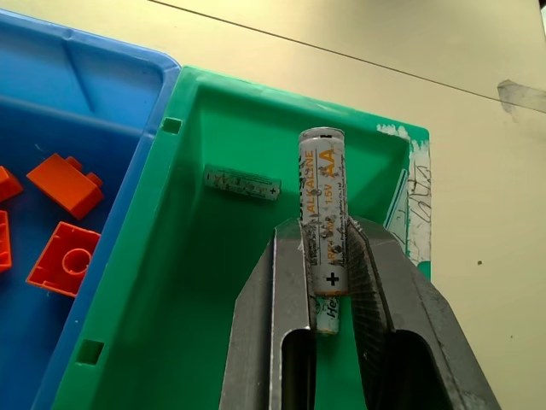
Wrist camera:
**Camera distance of the spot at pixel (35, 168)? Answer in a sentence.**
Seen from the camera, the spot at pixel (35, 168) lies at a depth of 0.179 metres.

**Camera distance of the spot at pixel (153, 67)? Answer in a sentence.**
Seen from the camera, the spot at pixel (153, 67) lies at a depth of 0.161 metres.

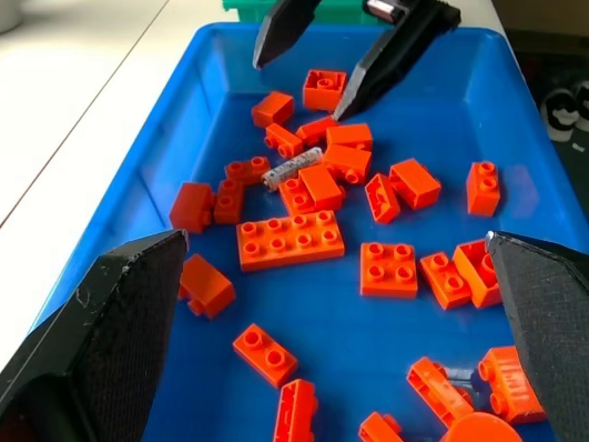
**Camera distance of the spot at pixel (230, 223)? Answer in a sentence.**
Seen from the camera, the spot at pixel (230, 223) lies at a depth of 0.275 metres.

**Camera distance of the spot at pixel (368, 158)? Answer in a sentence.**
Seen from the camera, the spot at pixel (368, 158) lies at a depth of 0.290 metres.

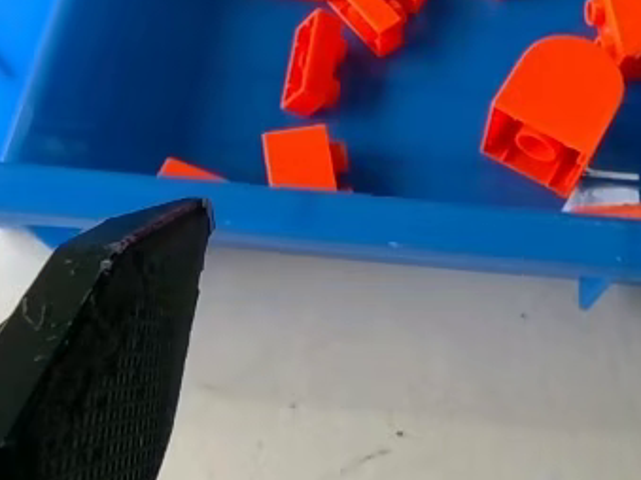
**Camera distance of the spot at pixel (367, 401)? Answer in a sentence.**
Seen from the camera, the spot at pixel (367, 401) lies at a depth of 0.200 metres.

**Camera distance of the spot at pixel (176, 131)? Answer in a sentence.**
Seen from the camera, the spot at pixel (176, 131) lies at a depth of 0.226 metres.

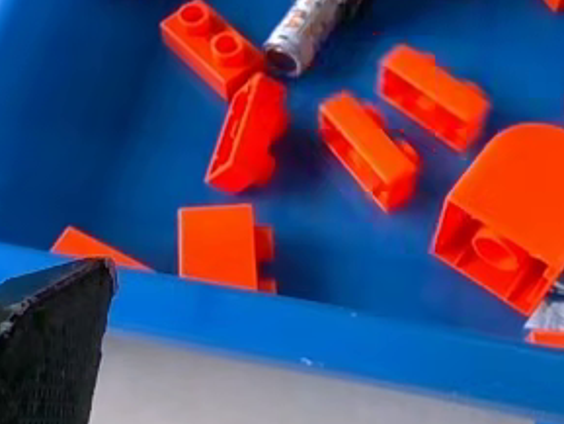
**Camera distance of the spot at pixel (241, 258)? Answer in a sentence.**
Seen from the camera, the spot at pixel (241, 258) lies at a depth of 0.179 metres.

**Camera distance of the spot at pixel (205, 268)? Answer in a sentence.**
Seen from the camera, the spot at pixel (205, 268) lies at a depth of 0.178 metres.

